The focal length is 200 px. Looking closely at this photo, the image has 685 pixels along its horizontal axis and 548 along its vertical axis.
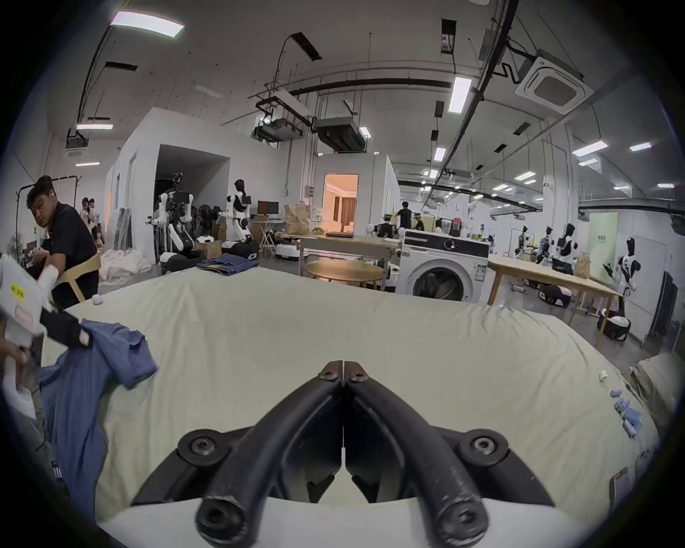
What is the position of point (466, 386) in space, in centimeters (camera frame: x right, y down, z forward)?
(25.4, 23.1, 32.5)

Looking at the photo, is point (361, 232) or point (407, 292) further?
point (361, 232)

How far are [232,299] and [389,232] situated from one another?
7.599 feet

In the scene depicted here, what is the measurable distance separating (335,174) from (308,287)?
242.44 inches

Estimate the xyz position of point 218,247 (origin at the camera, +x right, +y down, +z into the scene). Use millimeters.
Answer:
(-1997, -431, 2860)

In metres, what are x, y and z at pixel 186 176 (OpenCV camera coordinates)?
(-4.553, -2.855, 4.322)

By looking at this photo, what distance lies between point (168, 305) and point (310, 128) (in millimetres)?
6245

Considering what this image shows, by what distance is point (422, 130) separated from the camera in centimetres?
657.2

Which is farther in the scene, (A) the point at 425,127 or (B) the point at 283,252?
(A) the point at 425,127

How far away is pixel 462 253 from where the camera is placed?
1122 mm

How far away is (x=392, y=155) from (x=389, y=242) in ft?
27.759

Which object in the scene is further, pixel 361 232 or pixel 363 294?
pixel 361 232

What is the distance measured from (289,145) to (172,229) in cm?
487.2

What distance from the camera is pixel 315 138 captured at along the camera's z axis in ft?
18.760

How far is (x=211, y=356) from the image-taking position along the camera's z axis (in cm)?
35.2

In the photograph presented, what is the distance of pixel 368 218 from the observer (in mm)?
6132

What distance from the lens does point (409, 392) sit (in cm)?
32.4

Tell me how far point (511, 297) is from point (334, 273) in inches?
131.84

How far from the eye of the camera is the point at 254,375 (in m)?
0.330

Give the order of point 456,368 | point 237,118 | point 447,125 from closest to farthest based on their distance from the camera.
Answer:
point 456,368
point 237,118
point 447,125

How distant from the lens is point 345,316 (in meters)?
0.624

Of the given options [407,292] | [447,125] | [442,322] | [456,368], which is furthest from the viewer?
[447,125]

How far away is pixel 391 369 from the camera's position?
39.0 cm
